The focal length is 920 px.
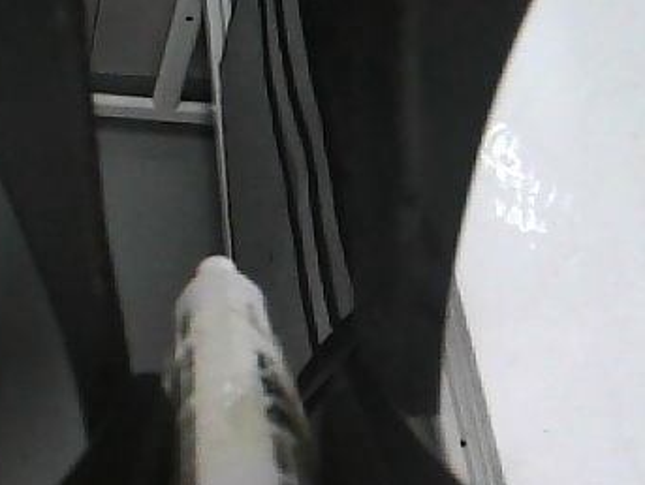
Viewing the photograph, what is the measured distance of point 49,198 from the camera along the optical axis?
0.120 meters

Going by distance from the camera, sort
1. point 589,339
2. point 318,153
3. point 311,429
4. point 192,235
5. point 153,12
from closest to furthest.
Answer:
point 311,429
point 589,339
point 318,153
point 153,12
point 192,235

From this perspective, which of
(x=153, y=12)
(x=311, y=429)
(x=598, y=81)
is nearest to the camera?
(x=311, y=429)

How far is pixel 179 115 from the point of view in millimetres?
1354

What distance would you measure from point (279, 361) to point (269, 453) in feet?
0.076

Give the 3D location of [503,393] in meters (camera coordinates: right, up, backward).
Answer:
(0.064, -0.054, -0.340)

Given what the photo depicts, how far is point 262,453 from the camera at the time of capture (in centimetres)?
9.2

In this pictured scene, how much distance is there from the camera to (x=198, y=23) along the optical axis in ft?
3.904

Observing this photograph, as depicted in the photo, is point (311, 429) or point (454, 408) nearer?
point (311, 429)

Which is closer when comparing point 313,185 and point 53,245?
point 53,245

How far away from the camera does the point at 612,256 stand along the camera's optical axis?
1.118ft

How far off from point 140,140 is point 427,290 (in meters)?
1.303

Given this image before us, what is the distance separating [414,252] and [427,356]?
16mm

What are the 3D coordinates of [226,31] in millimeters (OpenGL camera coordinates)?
(-93, 206, -881)

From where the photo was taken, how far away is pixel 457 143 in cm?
13.8

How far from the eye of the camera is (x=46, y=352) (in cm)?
121.9

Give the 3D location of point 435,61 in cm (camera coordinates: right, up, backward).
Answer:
(1.6, 2.6, -13.3)

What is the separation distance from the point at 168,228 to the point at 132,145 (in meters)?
0.153

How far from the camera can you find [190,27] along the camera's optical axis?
1.199 metres

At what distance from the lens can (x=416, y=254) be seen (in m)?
0.140

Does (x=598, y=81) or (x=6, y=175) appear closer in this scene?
(x=6, y=175)

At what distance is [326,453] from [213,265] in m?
0.052

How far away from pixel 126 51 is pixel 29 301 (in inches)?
14.65
